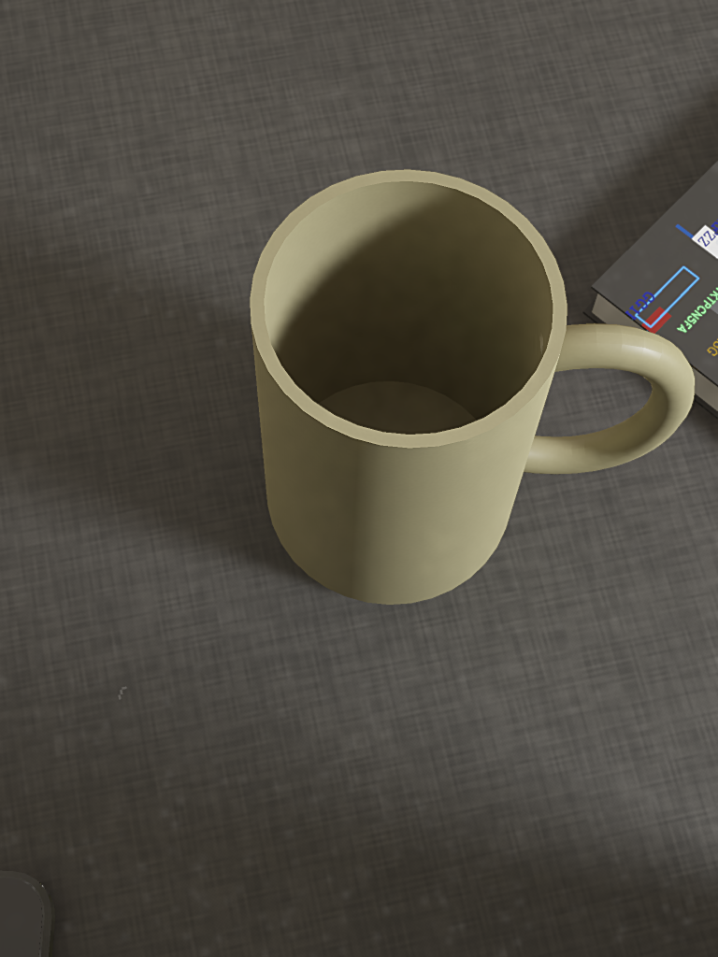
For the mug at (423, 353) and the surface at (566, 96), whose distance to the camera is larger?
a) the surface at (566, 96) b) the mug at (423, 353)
a

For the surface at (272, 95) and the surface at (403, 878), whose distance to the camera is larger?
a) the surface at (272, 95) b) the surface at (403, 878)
a

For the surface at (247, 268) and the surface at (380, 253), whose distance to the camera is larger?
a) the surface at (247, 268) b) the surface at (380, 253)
a

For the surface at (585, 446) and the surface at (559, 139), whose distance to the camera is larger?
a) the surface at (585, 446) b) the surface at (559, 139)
b

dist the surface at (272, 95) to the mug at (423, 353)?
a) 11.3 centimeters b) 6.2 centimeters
a

